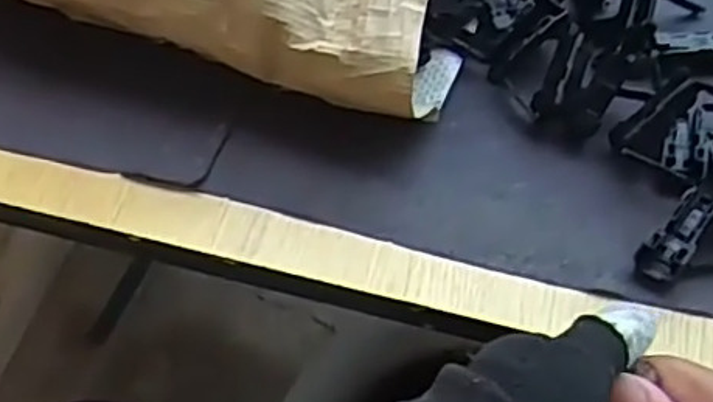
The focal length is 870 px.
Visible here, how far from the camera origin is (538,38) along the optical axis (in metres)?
0.451

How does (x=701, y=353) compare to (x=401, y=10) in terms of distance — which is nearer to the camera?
(x=701, y=353)

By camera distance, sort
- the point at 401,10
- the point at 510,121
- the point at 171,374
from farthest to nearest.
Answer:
1. the point at 171,374
2. the point at 510,121
3. the point at 401,10

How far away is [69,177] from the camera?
0.446m

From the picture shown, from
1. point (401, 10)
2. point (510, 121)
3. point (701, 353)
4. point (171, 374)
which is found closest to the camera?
point (701, 353)

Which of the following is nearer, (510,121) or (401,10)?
(401,10)

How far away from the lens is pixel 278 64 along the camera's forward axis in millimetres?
424

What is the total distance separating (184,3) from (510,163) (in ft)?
0.576

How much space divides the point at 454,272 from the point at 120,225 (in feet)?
0.536

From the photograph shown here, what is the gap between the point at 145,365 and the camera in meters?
0.932

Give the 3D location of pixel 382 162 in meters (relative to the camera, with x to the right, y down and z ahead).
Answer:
(0.013, -0.019, 0.438)

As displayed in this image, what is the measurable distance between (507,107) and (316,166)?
4.12 inches

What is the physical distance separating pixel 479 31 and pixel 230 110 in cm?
14.2

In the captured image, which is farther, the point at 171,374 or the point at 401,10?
the point at 171,374

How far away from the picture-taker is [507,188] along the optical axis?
0.425m

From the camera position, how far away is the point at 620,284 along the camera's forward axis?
1.263 feet

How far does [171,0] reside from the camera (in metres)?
0.426

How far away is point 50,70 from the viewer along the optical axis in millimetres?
480

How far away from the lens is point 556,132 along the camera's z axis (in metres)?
0.442

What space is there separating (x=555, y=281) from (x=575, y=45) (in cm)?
12.3

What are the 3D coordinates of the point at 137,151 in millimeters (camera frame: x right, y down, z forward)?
(-111, -25, 448)

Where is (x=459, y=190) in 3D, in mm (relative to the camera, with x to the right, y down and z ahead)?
(50, -5, 424)

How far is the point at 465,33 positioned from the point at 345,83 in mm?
103
